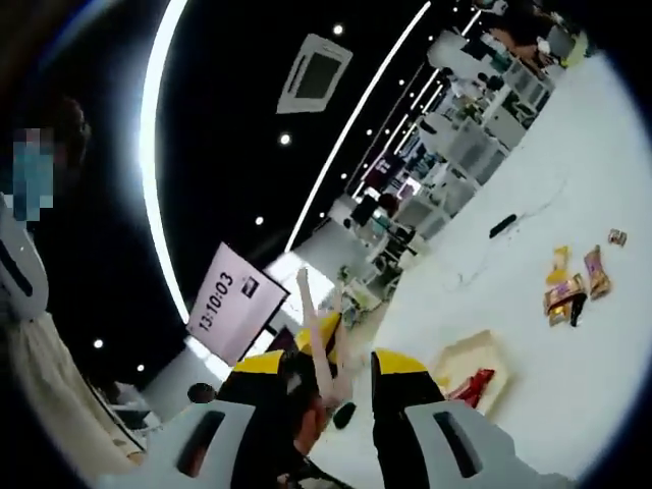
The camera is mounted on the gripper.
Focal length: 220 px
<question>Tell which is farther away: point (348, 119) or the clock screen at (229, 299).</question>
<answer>point (348, 119)</answer>
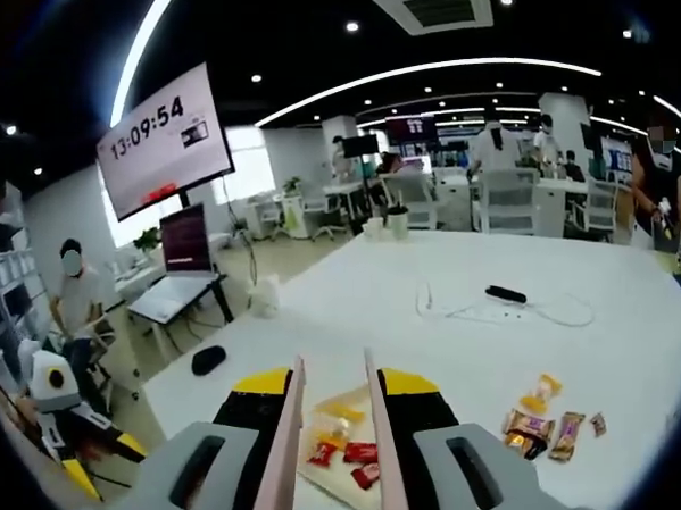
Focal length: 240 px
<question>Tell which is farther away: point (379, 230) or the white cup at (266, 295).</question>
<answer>point (379, 230)</answer>
